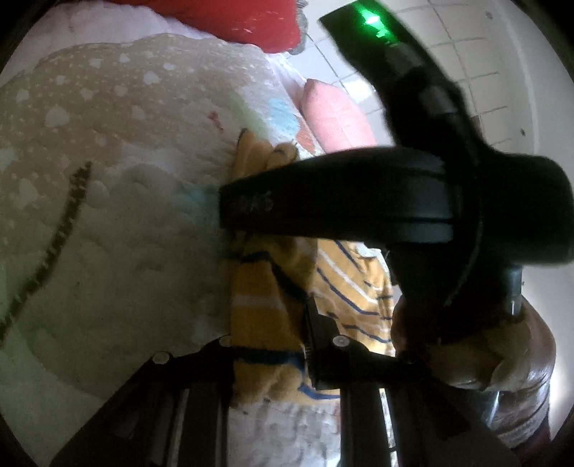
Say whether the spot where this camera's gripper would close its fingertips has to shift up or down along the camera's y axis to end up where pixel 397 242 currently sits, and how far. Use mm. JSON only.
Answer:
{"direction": "up", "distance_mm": 34}

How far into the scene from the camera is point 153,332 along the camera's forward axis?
8.3 centimetres

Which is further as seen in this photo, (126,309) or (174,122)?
(174,122)

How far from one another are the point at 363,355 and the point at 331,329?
23mm

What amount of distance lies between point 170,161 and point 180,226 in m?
0.046

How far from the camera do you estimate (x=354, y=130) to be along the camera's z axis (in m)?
0.519

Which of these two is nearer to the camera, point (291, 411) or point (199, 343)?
point (199, 343)

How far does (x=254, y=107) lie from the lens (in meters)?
0.275

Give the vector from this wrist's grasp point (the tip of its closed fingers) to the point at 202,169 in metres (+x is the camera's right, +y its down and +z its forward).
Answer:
(-0.061, -0.088, 0.020)

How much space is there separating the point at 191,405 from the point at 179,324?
5.7 cm

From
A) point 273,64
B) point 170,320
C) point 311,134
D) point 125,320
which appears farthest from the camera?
point 273,64

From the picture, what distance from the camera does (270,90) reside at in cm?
35.3

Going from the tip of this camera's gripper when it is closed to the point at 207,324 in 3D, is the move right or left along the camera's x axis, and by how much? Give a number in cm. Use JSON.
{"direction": "left", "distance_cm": 4.3}

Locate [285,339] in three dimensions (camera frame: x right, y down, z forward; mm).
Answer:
(0, 43, 88)

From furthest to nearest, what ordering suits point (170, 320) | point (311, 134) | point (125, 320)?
point (311, 134), point (170, 320), point (125, 320)

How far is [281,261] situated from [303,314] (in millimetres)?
30

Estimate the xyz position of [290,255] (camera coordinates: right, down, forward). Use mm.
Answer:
(3, 8, 115)

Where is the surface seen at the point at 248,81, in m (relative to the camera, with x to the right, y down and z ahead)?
(-0.059, -0.258, 0.286)

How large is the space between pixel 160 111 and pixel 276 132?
0.221 meters

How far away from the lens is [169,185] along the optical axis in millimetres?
120

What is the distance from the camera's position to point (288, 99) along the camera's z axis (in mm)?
418

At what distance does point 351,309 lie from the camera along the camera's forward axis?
0.248 m

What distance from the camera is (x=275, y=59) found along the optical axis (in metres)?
0.652

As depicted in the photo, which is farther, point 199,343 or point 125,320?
point 199,343

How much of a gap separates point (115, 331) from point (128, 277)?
0.026 meters

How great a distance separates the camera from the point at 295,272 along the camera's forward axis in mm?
114

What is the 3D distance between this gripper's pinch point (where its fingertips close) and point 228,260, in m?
0.046
